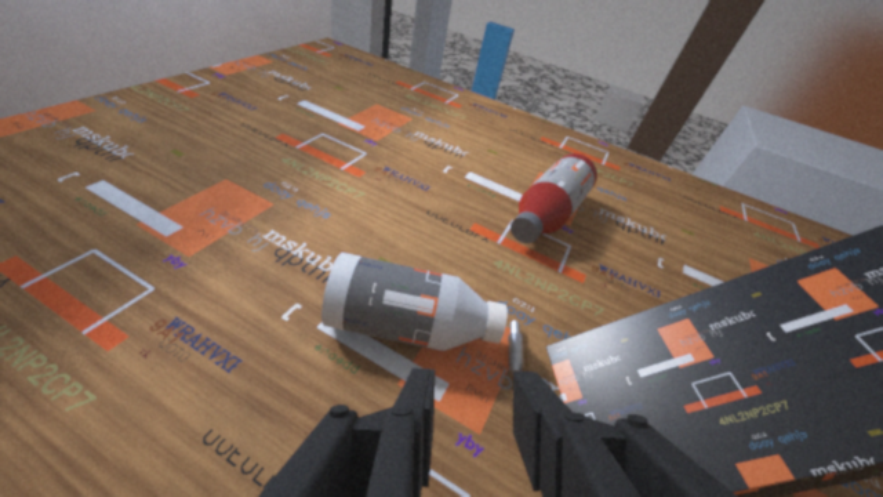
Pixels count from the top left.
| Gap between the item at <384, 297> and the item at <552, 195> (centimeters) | 11 centimetres |
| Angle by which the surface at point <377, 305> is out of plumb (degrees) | 41 degrees |
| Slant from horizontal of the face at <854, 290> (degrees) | 41 degrees |
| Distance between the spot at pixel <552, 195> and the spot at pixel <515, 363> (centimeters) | 19 centimetres |
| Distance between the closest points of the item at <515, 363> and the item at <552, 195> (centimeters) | 10 centimetres |
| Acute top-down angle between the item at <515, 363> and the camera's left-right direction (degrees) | 83 degrees |
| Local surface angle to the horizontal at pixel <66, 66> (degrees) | 90 degrees |
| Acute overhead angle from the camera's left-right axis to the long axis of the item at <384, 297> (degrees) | 7 degrees |
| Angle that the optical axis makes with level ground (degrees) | 43 degrees |
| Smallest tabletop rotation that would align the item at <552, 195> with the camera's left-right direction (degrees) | 55 degrees |
